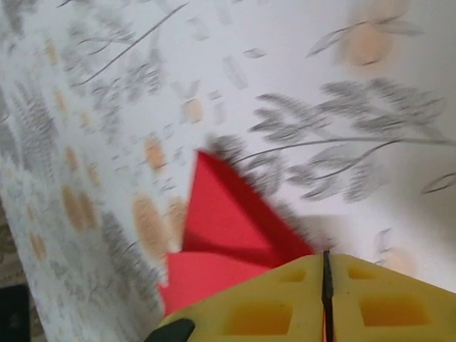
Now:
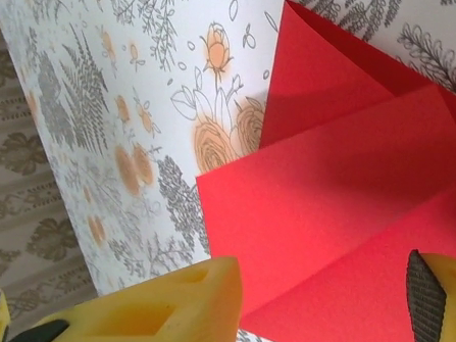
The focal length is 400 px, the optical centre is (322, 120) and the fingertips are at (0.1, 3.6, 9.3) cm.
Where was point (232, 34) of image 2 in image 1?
[167, 147]
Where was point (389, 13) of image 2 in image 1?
[271, 188]
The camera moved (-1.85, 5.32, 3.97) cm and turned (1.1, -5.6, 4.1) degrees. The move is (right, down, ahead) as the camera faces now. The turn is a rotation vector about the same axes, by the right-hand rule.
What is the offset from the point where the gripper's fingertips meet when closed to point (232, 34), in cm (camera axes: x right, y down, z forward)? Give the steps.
In image 1: (167, 147)
Lens distortion: small
Without the rotation = (167, 147) rotated by (-1.1, 5.6, -4.1) degrees = (213, 163)
Shift in y = 163 - 34 = 129 px
Pixels from centre = 163 - 120 = 43 px
Depth = (focal length * move down - pixels from centre * move ahead) / shift = (400 * 5.32 - 43 * 3.97) / 129 = (2128 - 170.71) / 129 = 1957.29 / 129 = 15.2 cm
Right of the camera = (x - centre x) * depth / focal length = (232 - 322) * 15.2 / 400 = -3.4 cm
Down from the camera = (y - centre y) * depth / focal length = (34 - 120) * 15.2 / 400 = -3.3 cm
From the fingertips = (right, down, depth) - fingertips = (-3.4, -3.3, 15.2) - (0.1, 3.6, 9.3) = (-3.5, -6.9, 5.9) cm
Between the fingers? no
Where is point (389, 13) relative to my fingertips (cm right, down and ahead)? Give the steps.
In image 1: (271, 188)
Lens distortion: small
Without the rotation = (271, 188) rotated by (-1.1, 5.6, -4.1) degrees = (315, 197)
Shift in y = 197 - 13 = 184 px
Pixels from centre = 197 - 120 = 77 px
Depth = (focal length * move down - pixels from centre * move ahead) / shift = (400 * 5.32 - 77 * 3.97) / 184 = (2128 - 305.69) / 184 = 1822.31 / 184 = 9.9 cm
Right of the camera = (x - centre x) * depth / focal length = (389 - 322) * 9.9 / 400 = 1.7 cm
Down from the camera = (y - centre y) * depth / focal length = (13 - 120) * 9.9 / 400 = -2.6 cm
From the fingertips = (right, down, depth) - fingertips = (1.7, -2.6, 9.9) - (0.1, 3.6, 9.3) = (1.6, -6.2, 0.6) cm
Between the fingers? no
